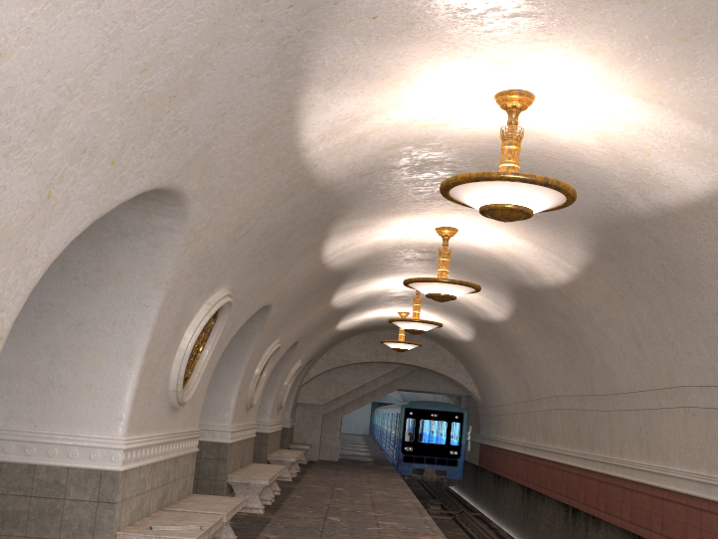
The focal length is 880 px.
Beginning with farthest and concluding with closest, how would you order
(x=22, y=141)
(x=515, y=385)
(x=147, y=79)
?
(x=515, y=385) → (x=147, y=79) → (x=22, y=141)

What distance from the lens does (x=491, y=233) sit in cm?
1116

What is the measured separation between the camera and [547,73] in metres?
6.11

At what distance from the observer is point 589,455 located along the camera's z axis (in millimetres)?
13819

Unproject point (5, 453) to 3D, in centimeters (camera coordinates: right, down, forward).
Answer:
(-268, 141, 681)

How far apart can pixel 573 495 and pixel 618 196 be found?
8.10 m

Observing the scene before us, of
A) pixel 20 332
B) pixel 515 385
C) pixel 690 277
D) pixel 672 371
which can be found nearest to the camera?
pixel 20 332

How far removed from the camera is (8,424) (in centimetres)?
685

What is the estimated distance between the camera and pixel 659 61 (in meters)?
5.54

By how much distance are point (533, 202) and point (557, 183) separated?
0.86ft

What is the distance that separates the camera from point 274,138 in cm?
614

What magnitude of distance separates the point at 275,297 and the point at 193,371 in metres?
2.72

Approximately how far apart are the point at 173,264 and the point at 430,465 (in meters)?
22.4

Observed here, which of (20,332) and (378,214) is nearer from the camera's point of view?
(20,332)

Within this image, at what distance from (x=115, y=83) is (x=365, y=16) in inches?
62.9

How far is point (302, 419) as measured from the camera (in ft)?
87.8

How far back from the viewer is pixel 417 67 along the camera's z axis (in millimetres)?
5927

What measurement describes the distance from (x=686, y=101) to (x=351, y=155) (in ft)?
9.13

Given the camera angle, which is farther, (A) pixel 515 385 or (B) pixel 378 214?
(A) pixel 515 385

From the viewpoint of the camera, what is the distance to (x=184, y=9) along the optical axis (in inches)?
153

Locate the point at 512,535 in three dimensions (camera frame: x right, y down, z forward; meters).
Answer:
(3.57, 6.18, 20.08)

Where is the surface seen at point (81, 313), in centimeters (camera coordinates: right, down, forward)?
(-211, 34, 683)

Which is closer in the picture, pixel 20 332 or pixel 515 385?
pixel 20 332
